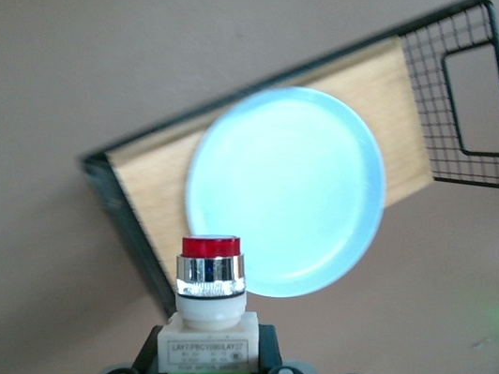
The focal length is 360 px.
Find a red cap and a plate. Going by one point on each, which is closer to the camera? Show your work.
Red cap: at (197, 246), depth ≈ 13.9 cm
Plate: at (286, 172), depth ≈ 33.1 cm
Depths: 13.9 < 33.1
Closer to the camera: red cap
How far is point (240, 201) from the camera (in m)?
0.324
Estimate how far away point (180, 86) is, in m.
0.447
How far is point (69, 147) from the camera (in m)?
0.425
